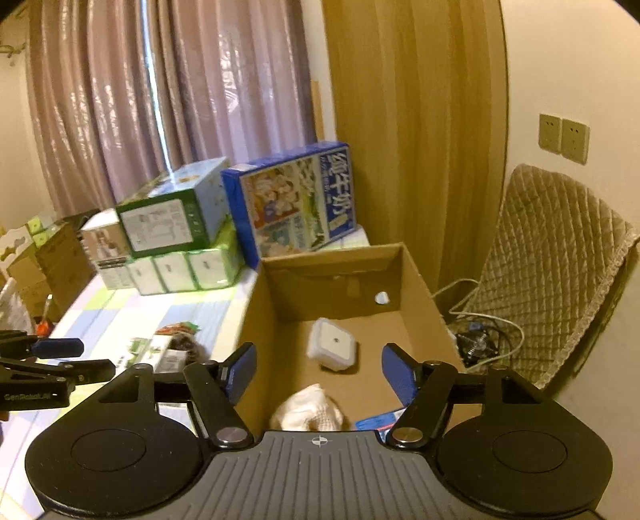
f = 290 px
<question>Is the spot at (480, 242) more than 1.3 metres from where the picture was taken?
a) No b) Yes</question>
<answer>a)</answer>
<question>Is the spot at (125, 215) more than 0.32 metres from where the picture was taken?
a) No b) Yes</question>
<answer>b)</answer>
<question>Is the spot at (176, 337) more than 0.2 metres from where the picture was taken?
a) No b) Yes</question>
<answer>b)</answer>
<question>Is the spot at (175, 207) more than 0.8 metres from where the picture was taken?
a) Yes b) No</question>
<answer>b)</answer>
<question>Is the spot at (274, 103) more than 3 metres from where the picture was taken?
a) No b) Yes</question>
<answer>a)</answer>
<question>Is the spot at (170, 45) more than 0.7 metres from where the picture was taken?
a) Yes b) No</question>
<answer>a)</answer>
